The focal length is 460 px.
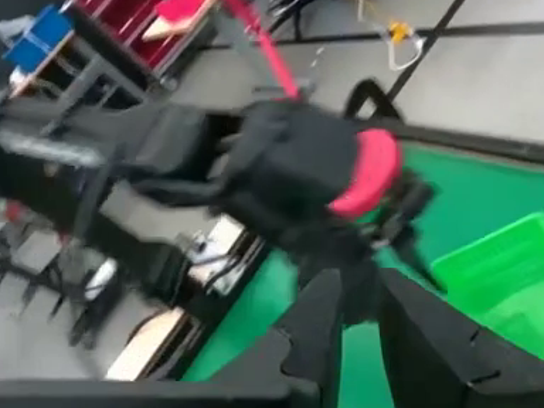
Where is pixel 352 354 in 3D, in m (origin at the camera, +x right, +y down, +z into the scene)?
(0.090, 0.168, 0.501)

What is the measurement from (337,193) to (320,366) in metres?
0.219

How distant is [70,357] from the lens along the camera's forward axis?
8.482ft

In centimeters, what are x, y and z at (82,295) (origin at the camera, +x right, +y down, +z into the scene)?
(-99.6, 48.6, 251.2)

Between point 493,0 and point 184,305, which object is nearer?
point 184,305

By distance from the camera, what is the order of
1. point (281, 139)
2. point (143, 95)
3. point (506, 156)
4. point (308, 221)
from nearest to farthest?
1. point (281, 139)
2. point (308, 221)
3. point (506, 156)
4. point (143, 95)

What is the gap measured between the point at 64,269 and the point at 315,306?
2.724m

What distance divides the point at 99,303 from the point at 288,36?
2.066 meters

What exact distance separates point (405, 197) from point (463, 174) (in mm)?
226

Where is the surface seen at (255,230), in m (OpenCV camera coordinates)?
(-0.011, 0.020, 0.350)

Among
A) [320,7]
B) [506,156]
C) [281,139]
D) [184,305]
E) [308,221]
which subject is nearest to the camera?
[281,139]

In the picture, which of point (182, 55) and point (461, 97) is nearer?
point (461, 97)

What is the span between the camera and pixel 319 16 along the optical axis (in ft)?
9.809

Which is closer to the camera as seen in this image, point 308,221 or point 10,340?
point 308,221

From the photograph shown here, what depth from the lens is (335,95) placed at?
2.345 m

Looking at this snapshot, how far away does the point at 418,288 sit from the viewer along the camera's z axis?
88 mm

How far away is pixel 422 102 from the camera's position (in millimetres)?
1900

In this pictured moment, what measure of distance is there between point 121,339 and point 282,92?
161.1 cm

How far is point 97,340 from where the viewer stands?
8.197 feet

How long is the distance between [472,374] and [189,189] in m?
0.272

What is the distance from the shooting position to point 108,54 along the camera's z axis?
146.03 inches

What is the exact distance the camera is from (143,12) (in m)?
3.719

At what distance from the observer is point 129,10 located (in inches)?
145.06
